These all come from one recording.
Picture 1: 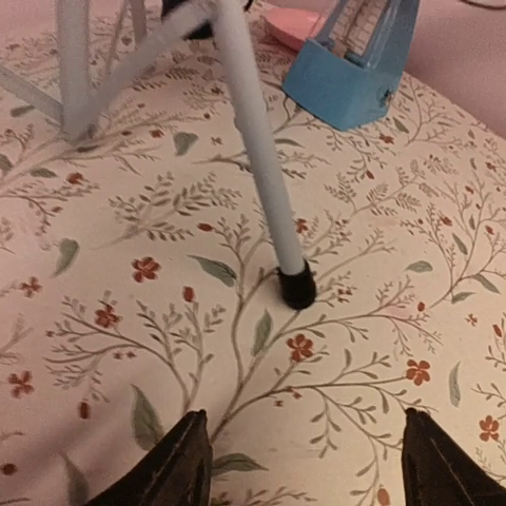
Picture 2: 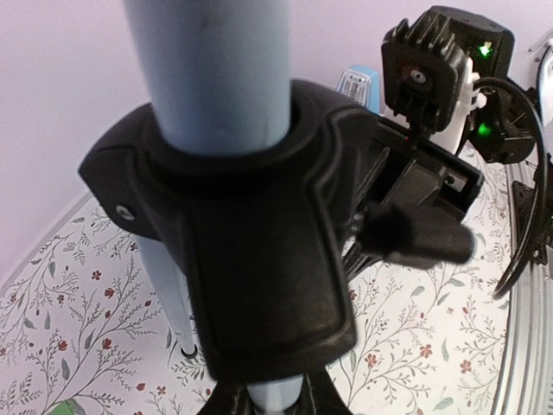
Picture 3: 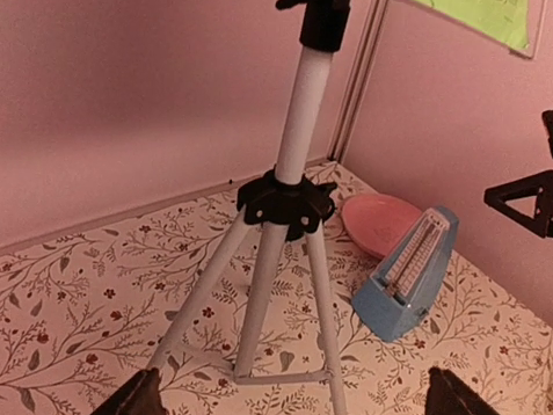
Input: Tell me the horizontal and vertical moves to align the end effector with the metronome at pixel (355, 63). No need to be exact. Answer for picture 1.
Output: 5 cm to the right, then 11 cm up
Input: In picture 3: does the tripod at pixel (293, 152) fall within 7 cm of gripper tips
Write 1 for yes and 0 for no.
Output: 0
